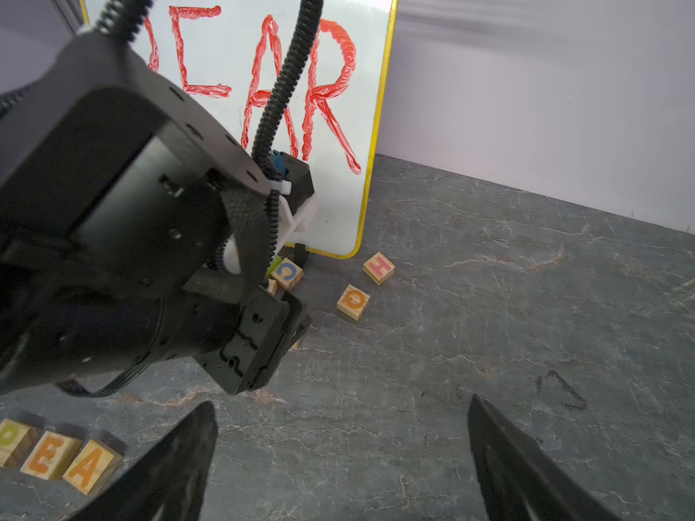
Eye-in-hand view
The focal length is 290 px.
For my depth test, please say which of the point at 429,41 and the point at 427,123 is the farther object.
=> the point at 427,123
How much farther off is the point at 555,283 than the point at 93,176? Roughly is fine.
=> 32 cm
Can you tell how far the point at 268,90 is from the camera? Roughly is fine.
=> 31 cm
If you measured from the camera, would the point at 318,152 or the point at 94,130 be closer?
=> the point at 94,130
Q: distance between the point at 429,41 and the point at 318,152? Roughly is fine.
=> 25 cm
